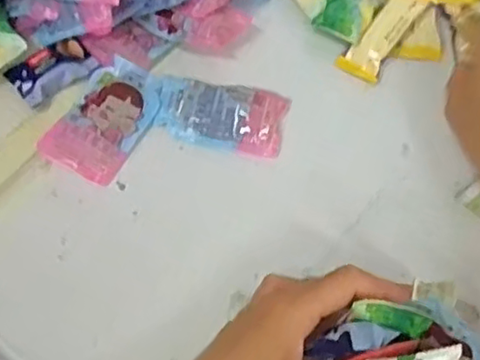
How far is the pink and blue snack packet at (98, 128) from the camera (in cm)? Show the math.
Edge pixels: (143, 69), (71, 170)
Actual size: about 8.2 cm
Size in the image = sqrt((143 - 71)^2 + (170 - 69)^2) = 124 px
Focal length: about 650 px
Distance = focal length * actual size / size in the image = 650 * 8.2 / 124 = 43.0 cm
